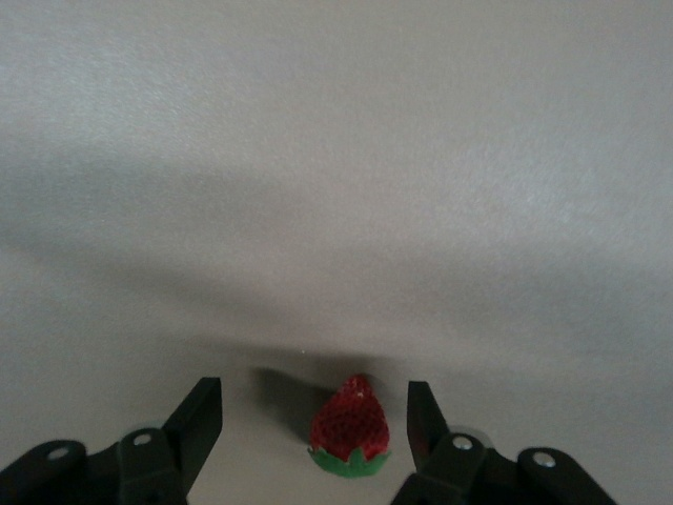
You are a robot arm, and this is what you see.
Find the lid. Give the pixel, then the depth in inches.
I don't see any lid in this image.
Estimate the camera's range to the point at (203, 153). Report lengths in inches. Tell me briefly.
Seen from the camera, the point at (203, 153) lies at a depth of 6.2 inches.
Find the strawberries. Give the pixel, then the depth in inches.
(352, 429), 6.1 inches
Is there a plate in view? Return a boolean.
false
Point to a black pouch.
I don't see the black pouch anywhere in the frame.
